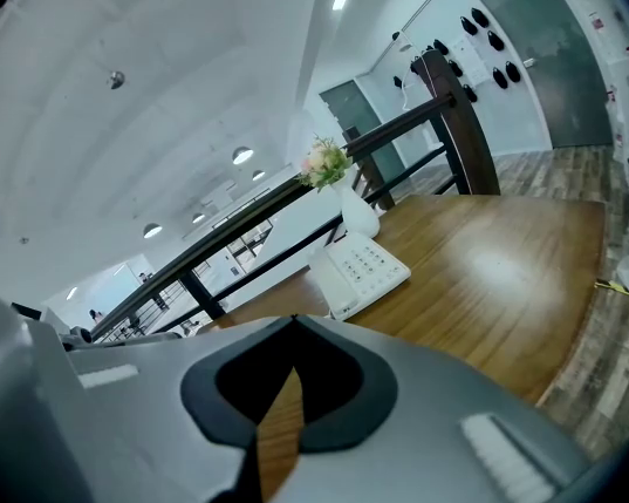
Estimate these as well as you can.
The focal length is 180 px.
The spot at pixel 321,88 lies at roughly 284.3 cm from the camera.
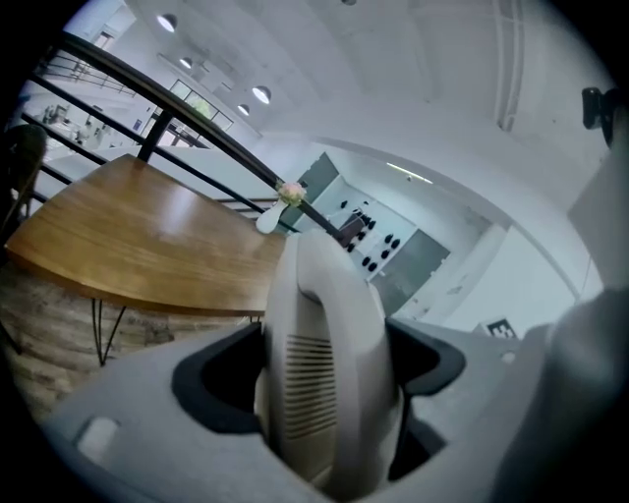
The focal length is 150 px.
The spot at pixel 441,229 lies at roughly 309.3 cm from the camera.
